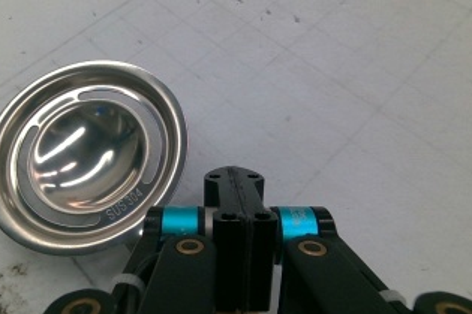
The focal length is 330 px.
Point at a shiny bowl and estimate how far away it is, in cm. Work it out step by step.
Location: (83, 159)
Endpoints: (15, 240), (151, 75)
Size in the image = sqrt((151 - 15)^2 + (240 - 75)^2) = 214 px
Actual size: about 7.5 cm
Distance = focal length * actual size / size in the image = 330 * 7.5 / 214 = 11.6 cm
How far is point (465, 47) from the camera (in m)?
0.143
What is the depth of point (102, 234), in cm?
10.7
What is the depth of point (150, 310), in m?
0.051
